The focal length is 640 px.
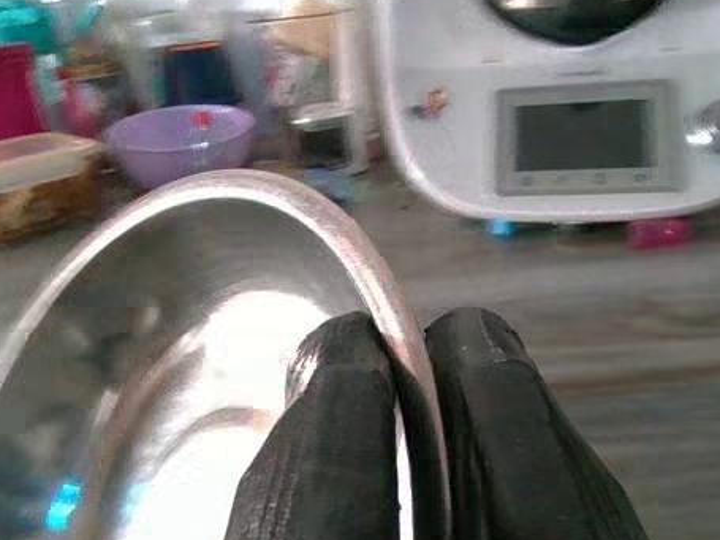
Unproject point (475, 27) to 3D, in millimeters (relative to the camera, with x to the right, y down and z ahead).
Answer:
(87, -182, 491)

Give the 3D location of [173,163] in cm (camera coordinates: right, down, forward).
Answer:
(-16.9, -9.6, 58.1)

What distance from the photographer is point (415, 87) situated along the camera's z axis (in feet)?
1.59

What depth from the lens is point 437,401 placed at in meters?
0.08

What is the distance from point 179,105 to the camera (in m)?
0.73

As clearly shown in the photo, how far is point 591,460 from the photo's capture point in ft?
0.22

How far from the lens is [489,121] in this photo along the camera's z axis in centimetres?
46.2

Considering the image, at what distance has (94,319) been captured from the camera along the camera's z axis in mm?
172

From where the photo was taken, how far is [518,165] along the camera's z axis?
1.467ft

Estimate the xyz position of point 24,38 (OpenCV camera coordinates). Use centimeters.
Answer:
(-37.6, -25.9, 72.2)

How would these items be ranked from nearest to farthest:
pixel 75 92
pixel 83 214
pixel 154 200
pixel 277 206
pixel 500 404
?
pixel 500 404 < pixel 277 206 < pixel 154 200 < pixel 83 214 < pixel 75 92

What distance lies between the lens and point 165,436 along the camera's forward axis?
0.17 m

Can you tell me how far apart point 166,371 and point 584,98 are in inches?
14.78

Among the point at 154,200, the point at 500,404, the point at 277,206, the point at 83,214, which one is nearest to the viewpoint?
the point at 500,404

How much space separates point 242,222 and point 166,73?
64.0 centimetres

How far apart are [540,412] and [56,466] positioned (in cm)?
15.1

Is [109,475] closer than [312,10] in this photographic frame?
Yes

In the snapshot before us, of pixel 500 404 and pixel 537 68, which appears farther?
pixel 537 68

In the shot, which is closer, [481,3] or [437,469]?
[437,469]

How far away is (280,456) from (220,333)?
108 millimetres

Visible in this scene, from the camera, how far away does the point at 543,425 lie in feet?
0.22

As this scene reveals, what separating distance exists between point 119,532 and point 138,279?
67 millimetres
